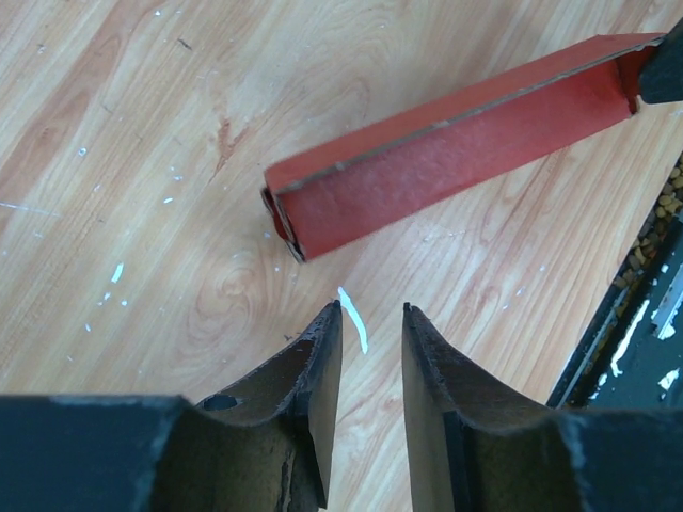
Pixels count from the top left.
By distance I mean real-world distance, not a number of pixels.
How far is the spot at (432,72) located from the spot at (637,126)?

12 cm

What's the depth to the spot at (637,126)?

24 cm

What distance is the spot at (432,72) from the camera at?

22 cm

